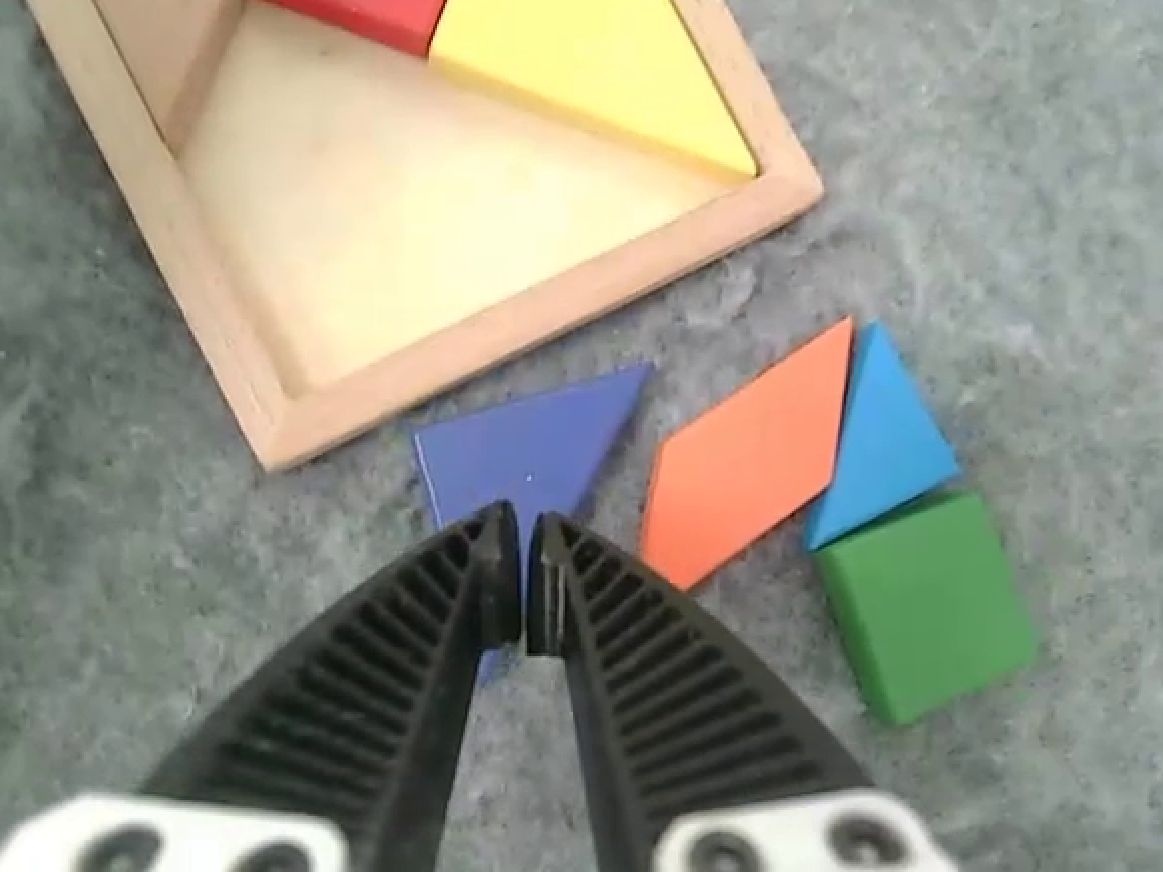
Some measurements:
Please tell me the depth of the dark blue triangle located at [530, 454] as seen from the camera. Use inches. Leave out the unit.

6.7

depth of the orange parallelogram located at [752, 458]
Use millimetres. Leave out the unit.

176

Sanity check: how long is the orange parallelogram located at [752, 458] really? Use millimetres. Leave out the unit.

51

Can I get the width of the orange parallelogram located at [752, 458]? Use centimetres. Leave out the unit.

2.5

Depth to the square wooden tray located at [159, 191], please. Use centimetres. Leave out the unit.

16.3

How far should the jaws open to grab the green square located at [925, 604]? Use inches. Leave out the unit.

1.4

